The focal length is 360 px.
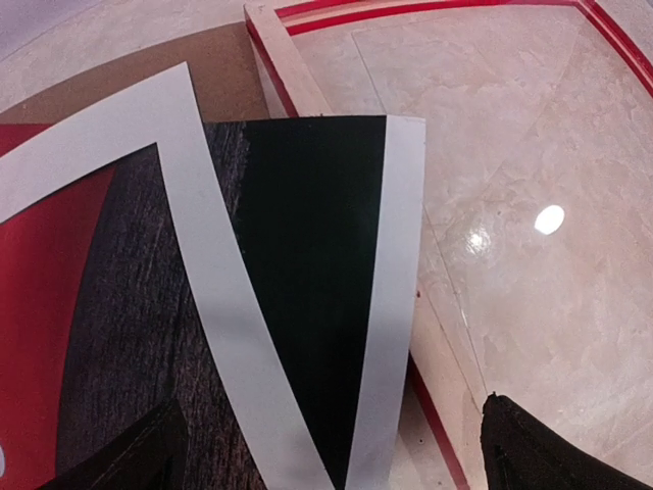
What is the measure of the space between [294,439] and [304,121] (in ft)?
0.442

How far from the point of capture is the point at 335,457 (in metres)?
0.122

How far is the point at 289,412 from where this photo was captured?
13.1 centimetres

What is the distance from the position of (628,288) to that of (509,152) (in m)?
0.107

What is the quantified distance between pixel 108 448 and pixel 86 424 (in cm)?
9.1

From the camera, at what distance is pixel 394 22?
0.674ft

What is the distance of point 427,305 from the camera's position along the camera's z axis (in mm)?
131

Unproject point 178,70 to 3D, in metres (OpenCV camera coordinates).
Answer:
(-0.087, -0.102, 0.182)

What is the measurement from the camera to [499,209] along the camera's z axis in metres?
0.166

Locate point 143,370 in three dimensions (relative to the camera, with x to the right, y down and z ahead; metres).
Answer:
(-0.078, 0.053, 0.133)

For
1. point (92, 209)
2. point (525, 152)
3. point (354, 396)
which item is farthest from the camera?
point (525, 152)

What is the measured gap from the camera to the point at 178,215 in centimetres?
15.1

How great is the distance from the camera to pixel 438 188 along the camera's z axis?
168mm

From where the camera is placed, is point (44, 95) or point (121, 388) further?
point (44, 95)

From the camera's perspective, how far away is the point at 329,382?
0.129 meters

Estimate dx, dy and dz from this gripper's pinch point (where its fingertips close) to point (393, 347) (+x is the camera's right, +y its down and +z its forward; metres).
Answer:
(0.023, -0.013, 0.034)

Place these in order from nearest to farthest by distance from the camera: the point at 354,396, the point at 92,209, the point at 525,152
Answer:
the point at 354,396 < the point at 92,209 < the point at 525,152

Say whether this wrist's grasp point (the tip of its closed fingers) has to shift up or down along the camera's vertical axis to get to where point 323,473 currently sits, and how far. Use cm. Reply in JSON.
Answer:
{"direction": "down", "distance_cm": 3.9}

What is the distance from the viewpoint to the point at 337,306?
135 mm

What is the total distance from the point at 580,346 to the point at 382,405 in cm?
10.9

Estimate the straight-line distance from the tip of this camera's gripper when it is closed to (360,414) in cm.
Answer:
3.5

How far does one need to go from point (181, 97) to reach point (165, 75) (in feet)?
0.086

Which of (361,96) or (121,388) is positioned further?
(361,96)

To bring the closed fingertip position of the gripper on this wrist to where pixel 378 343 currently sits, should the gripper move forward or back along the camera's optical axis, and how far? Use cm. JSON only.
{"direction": "forward", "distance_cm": 3.5}

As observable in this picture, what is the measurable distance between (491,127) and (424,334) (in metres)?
0.126

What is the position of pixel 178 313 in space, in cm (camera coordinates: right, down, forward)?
(-6.3, 2.9, 14.1)
